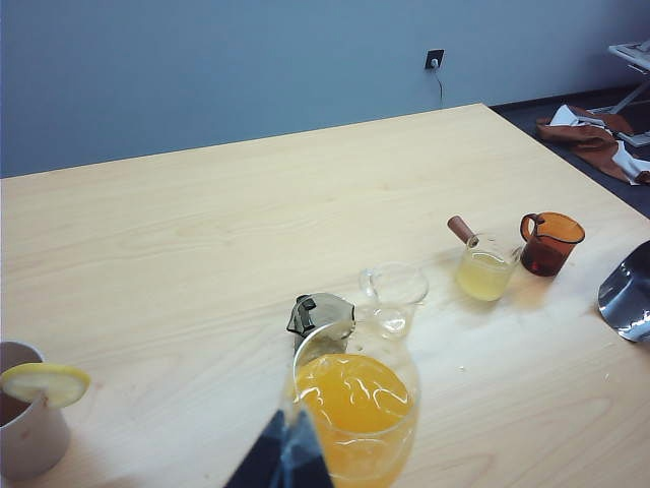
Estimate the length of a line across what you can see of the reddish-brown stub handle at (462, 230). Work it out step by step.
Physical span ≈ 3.6 cm
Opposite edges: (451, 218), (470, 238)
Apparent span = √((470 - 451)² + (238 - 218)²) = 28 px
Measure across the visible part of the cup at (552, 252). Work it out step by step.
Physical span ≈ 7.9 cm
Opposite edges: (552, 212), (552, 276)
Apparent span = 276 - 212 = 64 px
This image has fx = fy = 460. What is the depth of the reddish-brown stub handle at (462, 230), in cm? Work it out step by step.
Depth = focal length × physical span / apparent span = 460 × 3.6 / 28 = 59.1 cm
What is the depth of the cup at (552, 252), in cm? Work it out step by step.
Depth = focal length × physical span / apparent span = 460 × 7.9 / 64 = 56.8 cm
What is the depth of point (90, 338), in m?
0.461
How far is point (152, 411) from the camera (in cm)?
41.0
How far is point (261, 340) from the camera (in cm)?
47.7
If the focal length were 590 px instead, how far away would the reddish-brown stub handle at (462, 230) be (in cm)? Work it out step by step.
Depth = focal length × physical span / apparent span = 590 × 3.6 / 28 = 75.9 cm
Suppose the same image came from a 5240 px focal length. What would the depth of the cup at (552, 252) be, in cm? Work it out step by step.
Depth = focal length × physical span / apparent span = 5240 × 7.9 / 64 = 646.8 cm
